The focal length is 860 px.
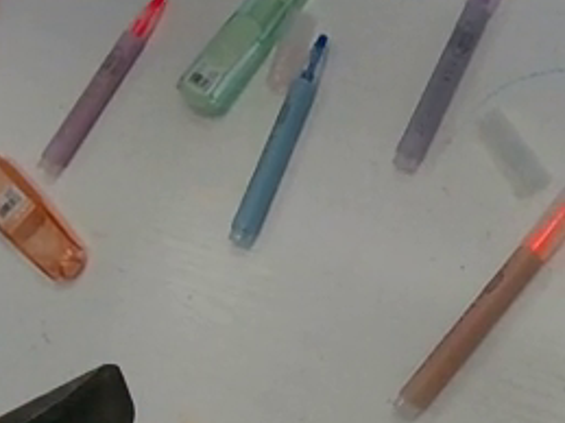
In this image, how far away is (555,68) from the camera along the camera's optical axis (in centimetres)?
36.1

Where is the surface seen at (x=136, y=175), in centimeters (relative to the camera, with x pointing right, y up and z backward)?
(-6.9, 1.6, -42.5)

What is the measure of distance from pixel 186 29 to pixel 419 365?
213 mm

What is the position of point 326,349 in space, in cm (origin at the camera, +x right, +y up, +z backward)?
(1.8, -5.8, -35.4)

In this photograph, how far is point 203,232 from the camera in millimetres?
398

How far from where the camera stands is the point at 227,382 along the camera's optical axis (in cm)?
36.6

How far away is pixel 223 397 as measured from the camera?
36.4 cm

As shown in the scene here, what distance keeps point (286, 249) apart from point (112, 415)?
9.36 inches

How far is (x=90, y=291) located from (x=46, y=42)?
0.15m

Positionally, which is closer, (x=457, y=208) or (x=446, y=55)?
(x=457, y=208)

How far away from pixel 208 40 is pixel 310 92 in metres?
0.07

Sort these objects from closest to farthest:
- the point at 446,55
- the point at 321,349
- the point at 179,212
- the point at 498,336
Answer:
the point at 498,336 → the point at 321,349 → the point at 446,55 → the point at 179,212

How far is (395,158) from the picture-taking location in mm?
372

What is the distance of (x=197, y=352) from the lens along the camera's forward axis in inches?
14.83

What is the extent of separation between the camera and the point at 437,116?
37.1cm

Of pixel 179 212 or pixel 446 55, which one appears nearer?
pixel 446 55

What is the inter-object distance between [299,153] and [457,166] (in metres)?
0.07

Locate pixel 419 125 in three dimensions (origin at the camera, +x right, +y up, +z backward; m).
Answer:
(0.060, 0.037, -0.371)

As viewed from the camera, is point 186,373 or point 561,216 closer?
point 561,216

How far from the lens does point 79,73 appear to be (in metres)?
0.46

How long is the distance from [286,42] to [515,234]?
0.492ft

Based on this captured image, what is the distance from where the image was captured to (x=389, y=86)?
1.277 feet

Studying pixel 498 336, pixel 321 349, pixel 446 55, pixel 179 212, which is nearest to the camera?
pixel 498 336
